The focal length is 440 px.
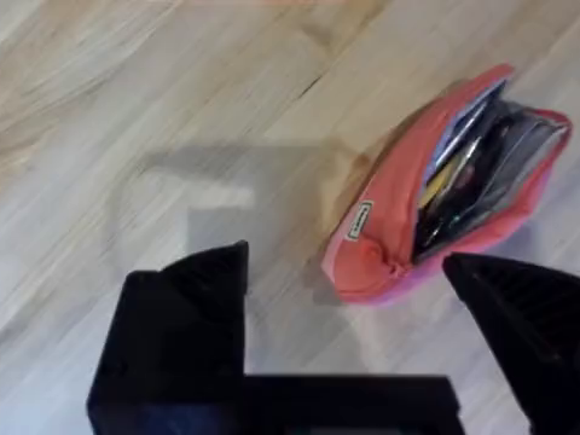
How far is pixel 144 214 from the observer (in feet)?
1.297

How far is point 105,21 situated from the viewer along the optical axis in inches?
15.23

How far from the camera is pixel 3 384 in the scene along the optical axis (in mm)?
383

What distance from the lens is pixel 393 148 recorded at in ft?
1.384

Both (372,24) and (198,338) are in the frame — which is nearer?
(198,338)

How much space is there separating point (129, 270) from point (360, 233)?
21.0 centimetres

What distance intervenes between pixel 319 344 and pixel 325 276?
0.215 feet

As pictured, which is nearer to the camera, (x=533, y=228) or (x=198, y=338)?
(x=198, y=338)

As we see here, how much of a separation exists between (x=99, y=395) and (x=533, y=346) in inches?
5.49

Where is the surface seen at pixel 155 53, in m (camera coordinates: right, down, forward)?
(-0.123, -0.149, 0.393)

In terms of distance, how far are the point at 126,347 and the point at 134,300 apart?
2.2 cm

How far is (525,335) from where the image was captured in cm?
16.3

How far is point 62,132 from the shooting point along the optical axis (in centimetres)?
38.5

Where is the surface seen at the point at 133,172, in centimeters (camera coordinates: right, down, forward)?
(-14.4, -4.2, 39.3)

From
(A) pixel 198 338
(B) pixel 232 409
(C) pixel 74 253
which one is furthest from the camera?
(C) pixel 74 253

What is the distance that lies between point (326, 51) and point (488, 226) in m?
0.207

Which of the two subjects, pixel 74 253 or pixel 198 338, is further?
pixel 74 253

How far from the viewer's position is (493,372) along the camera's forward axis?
1.449 ft

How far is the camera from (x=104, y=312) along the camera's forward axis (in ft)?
1.290

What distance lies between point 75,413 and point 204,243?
7.87 inches

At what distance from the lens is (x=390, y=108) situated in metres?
0.421

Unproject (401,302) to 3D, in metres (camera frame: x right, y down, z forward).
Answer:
(0.105, 0.081, 0.428)

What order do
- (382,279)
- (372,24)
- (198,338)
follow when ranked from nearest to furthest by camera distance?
(198,338), (382,279), (372,24)
